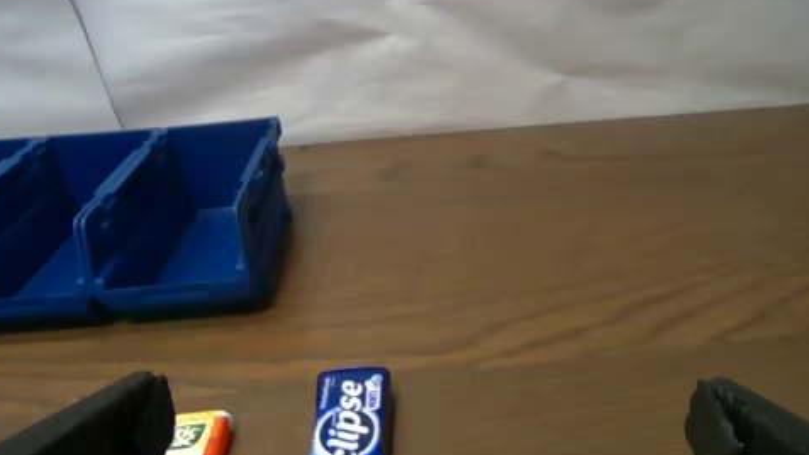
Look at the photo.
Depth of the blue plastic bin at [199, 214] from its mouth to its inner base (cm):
7.9
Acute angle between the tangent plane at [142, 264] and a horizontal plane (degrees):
86
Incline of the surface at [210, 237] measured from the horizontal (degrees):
2
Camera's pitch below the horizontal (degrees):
32
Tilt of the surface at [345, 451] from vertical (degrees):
82
